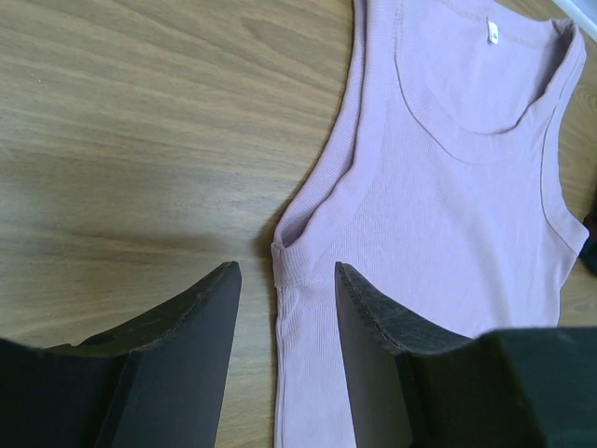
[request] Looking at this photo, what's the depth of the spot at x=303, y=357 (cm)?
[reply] 23.2 centimeters.
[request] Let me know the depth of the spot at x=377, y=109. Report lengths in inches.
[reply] 9.4 inches.
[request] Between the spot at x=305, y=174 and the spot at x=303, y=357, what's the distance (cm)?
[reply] 11.5 centimeters.
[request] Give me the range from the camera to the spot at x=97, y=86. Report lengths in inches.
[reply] 6.1 inches.
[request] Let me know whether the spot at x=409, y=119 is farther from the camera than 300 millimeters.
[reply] No.
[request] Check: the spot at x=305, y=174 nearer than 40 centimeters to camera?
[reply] Yes.
